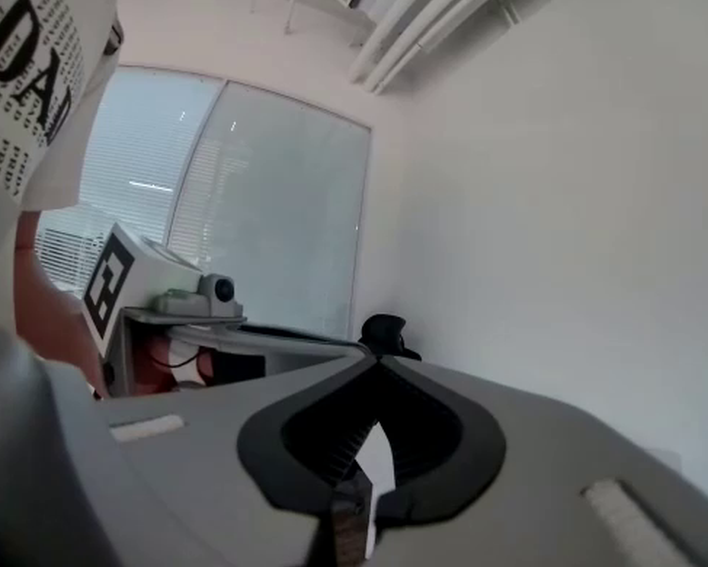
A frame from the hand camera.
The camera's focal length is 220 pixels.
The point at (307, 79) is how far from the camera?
Roughly 1.139 m.
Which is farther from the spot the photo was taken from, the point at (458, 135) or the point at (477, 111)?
The point at (458, 135) is further.
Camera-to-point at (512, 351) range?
Estimated at 0.727 m.
